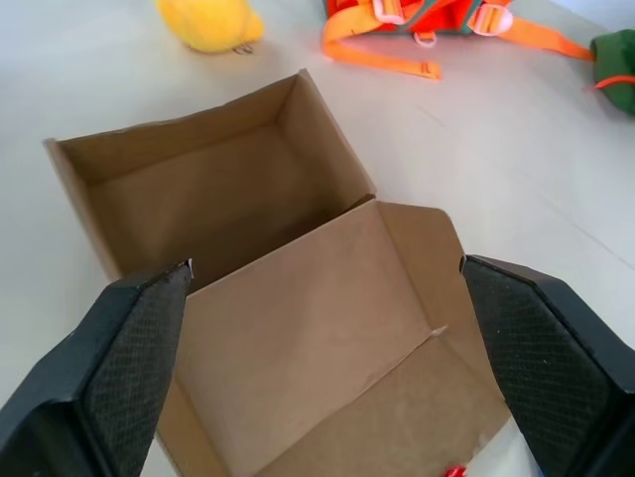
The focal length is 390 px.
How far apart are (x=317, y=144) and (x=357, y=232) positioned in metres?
0.067

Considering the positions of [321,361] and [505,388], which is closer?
[505,388]

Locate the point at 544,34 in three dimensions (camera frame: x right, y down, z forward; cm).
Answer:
(28.6, -24.6, 47.5)

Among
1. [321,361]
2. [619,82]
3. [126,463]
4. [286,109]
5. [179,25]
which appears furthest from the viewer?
[619,82]

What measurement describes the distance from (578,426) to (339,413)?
0.168m

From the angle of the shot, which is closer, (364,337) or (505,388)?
(505,388)

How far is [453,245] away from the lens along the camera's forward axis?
8.17 inches

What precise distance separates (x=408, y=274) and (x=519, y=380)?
17.5 cm

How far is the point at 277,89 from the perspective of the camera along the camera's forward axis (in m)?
0.249

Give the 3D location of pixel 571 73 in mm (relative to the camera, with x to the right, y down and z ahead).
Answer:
(300, -185, 444)

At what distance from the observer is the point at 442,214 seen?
7.99 inches

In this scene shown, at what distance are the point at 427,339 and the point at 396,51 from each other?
318 mm

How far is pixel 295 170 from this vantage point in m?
0.284

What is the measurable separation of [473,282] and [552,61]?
483 millimetres

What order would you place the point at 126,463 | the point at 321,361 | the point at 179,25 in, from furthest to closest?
the point at 179,25 > the point at 321,361 > the point at 126,463

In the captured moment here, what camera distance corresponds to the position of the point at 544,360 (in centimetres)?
6.8

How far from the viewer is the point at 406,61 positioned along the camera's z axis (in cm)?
40.9

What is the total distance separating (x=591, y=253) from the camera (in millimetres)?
291

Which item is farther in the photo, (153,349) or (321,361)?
(321,361)

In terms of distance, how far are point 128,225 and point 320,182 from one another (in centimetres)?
12.7

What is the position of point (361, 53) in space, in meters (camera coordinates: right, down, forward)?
(0.052, -0.189, 0.406)

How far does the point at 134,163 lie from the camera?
0.240 m

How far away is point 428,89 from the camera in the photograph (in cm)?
38.4
